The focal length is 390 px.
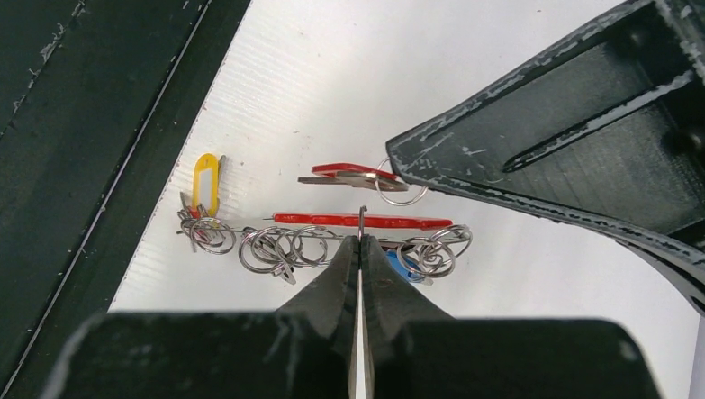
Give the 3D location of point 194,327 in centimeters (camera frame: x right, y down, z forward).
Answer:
(-1.3, 1.1, 3.3)

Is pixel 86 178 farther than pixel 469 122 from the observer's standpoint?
Yes

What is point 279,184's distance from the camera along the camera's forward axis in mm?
302

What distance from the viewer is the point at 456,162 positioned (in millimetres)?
120

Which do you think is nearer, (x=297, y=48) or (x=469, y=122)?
(x=469, y=122)

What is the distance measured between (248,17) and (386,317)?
0.947ft

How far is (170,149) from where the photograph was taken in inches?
10.79

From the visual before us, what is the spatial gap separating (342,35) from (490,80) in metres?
0.17

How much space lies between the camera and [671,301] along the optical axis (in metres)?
0.51

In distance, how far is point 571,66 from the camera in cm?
11.0

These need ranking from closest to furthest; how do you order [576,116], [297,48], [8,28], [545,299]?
[576,116], [8,28], [297,48], [545,299]

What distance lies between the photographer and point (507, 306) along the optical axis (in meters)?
0.39

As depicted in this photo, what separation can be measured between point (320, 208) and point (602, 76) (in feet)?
0.76

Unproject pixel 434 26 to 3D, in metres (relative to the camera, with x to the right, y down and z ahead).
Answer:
(0.079, -0.166, 0.370)

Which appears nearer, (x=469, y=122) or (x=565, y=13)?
(x=469, y=122)

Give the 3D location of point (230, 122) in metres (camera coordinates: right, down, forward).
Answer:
(-0.090, -0.057, 0.289)

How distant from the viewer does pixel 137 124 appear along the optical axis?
26.7cm

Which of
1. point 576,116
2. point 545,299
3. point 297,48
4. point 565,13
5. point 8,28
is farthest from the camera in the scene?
point 565,13

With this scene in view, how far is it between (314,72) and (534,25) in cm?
27.5

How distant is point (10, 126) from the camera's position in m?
0.24

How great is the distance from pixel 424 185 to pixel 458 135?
0.02 metres

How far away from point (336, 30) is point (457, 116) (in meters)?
0.24

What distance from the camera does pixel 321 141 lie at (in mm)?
317
